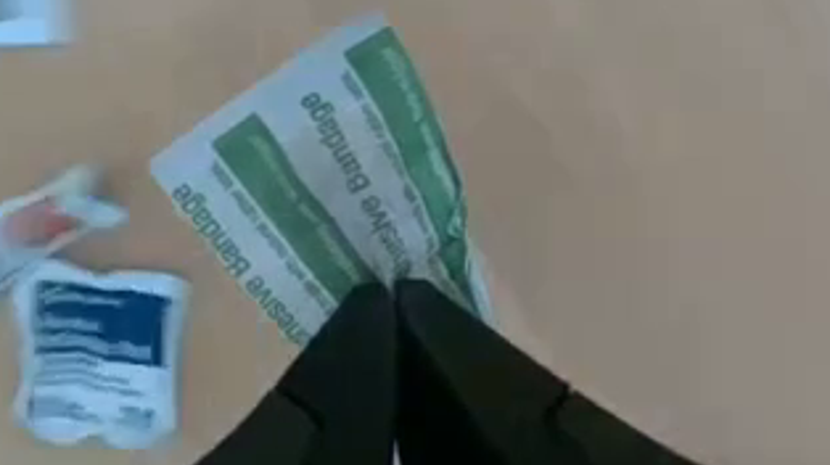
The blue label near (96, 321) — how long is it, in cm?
3.1 cm
